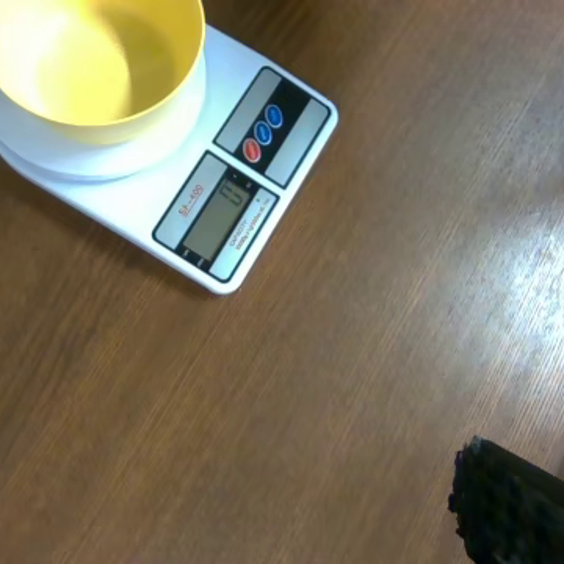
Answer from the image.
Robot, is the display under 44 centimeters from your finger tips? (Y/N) Y
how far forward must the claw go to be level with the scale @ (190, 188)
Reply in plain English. The scale is 24.1 centimeters ahead.
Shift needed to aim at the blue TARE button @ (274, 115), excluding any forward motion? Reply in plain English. 3.1 centimeters to the right and 2.4 centimeters up, roughly.
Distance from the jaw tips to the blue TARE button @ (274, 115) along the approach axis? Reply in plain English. Still 27.9 centimeters.
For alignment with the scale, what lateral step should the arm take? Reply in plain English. 2.3 centimeters to the left, roughly.
